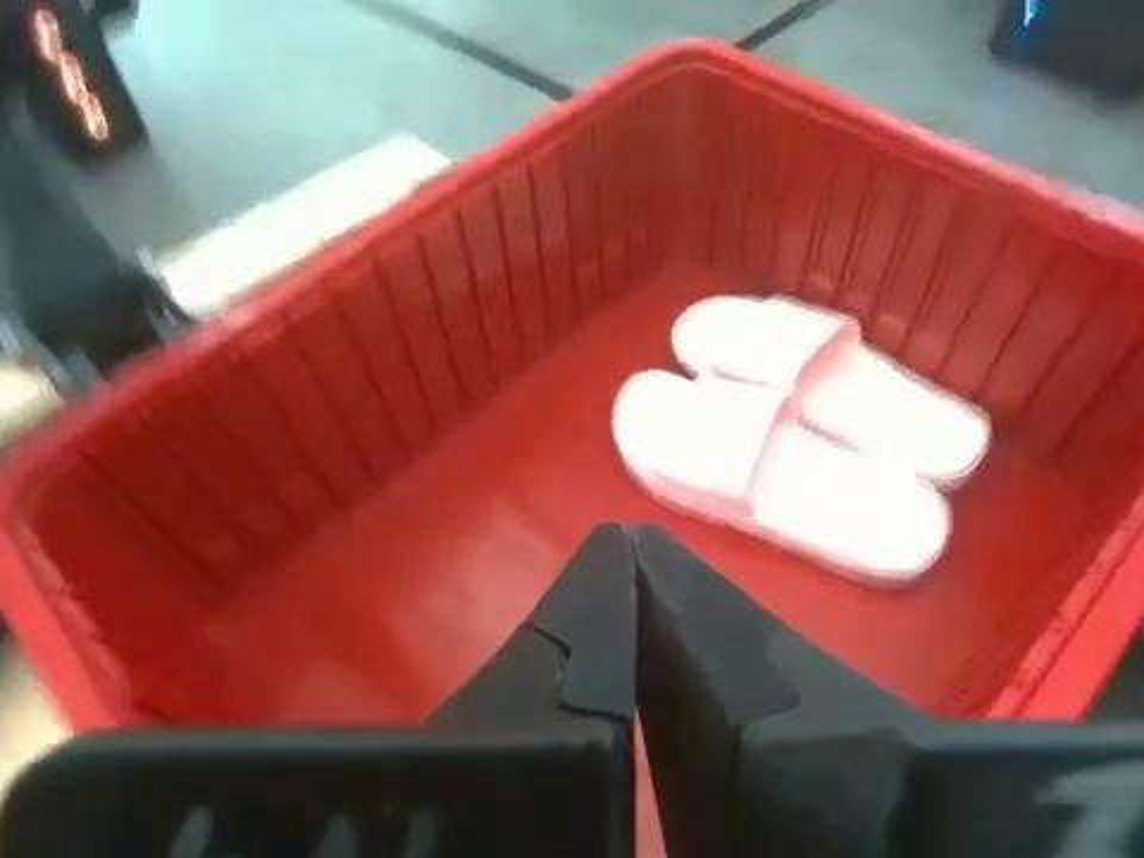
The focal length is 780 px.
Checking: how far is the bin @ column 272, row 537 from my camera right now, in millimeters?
544 millimeters.

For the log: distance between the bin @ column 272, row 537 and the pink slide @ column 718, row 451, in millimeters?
322 millimeters.

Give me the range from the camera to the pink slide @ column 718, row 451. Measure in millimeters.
565 millimeters.

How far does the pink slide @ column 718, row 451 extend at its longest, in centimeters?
25.5 centimeters.

